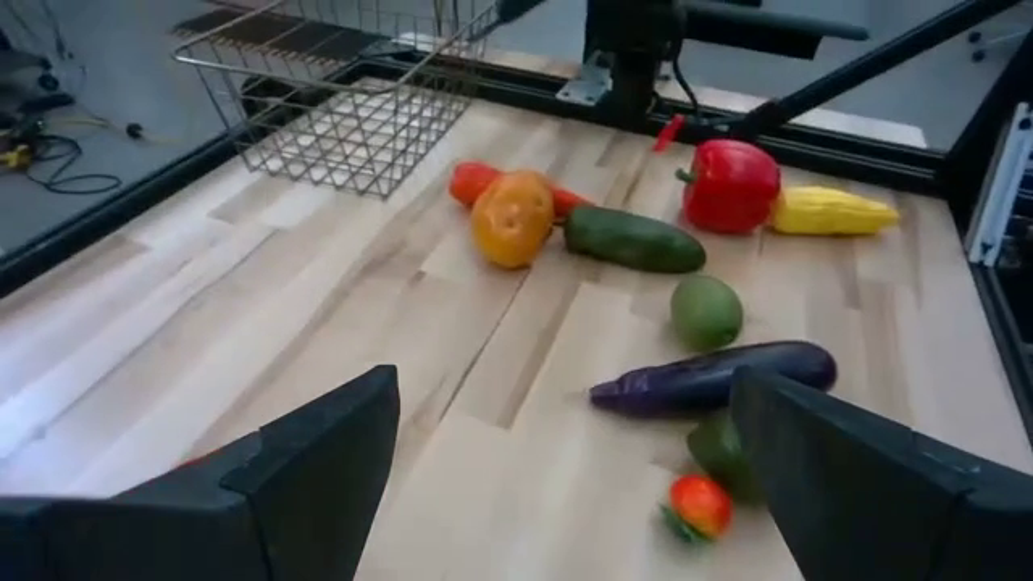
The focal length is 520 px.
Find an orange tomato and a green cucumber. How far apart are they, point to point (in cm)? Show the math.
Orange tomato: pixel (514, 212), depth ≈ 42.3 cm
Green cucumber: pixel (633, 241), depth ≈ 44.2 cm
Offset across the image ≈ 10.3 cm
Depth offset = 44.2 - 42.3 = 1.9 cm
Distance = sqrt(offset across the image^2 + depth offset^2) = sqrt(10.3^2 + 1.9^2) = 10.5 cm
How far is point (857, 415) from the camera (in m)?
0.08
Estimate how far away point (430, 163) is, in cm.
56.3
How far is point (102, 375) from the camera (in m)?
0.35
